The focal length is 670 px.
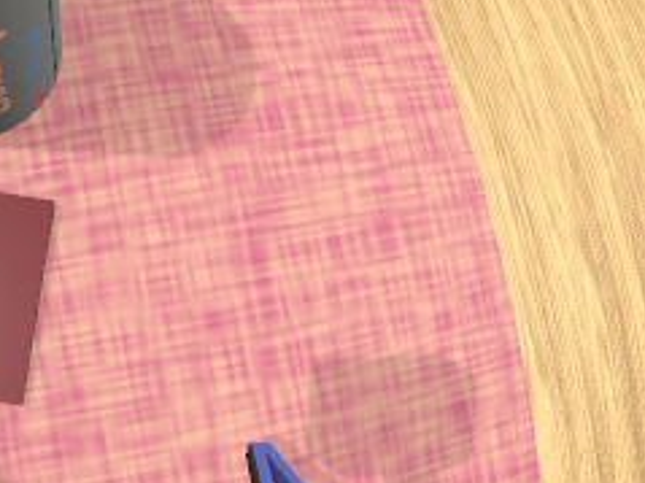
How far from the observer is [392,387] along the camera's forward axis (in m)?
0.190

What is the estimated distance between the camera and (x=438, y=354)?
197 mm

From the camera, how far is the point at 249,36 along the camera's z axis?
0.644 feet

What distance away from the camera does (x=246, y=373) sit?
17.6cm

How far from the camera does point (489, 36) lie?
126.2 centimetres

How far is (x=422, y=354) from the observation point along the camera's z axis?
0.640ft

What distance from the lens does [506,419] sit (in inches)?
7.93

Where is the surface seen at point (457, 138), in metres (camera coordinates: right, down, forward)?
(0.044, -0.032, 0.214)

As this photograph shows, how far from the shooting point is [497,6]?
1.289 metres

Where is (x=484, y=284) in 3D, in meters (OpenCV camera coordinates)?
(0.051, 0.013, 0.207)

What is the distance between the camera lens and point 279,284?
18.4 centimetres
